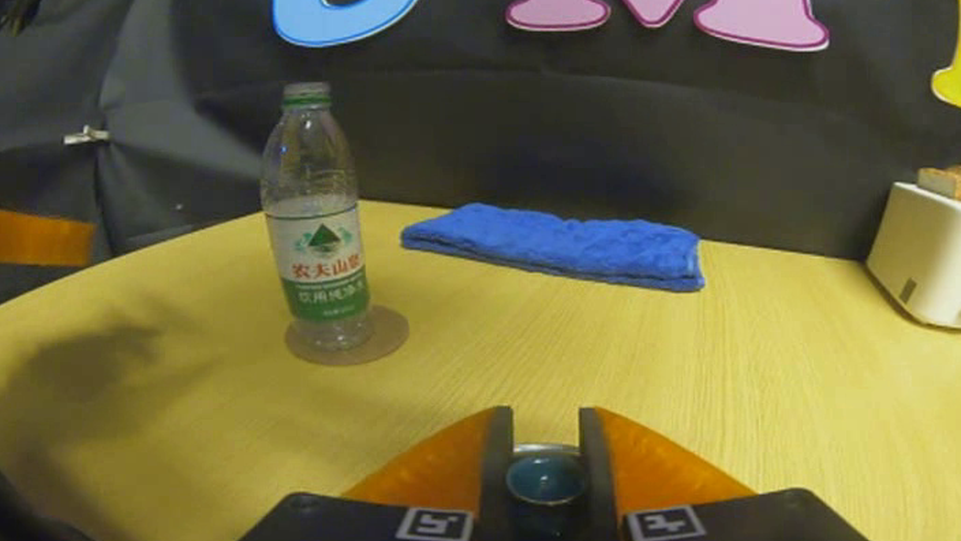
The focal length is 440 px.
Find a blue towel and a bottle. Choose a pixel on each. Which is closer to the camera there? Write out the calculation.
Blue towel: pixel (634, 253), depth ~ 48.3 cm
Bottle: pixel (306, 174), depth ~ 23.5 cm
Depths: 23.5 < 48.3
Answer: bottle
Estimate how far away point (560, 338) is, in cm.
34.3
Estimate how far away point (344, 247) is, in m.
0.269
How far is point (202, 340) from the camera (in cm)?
27.7
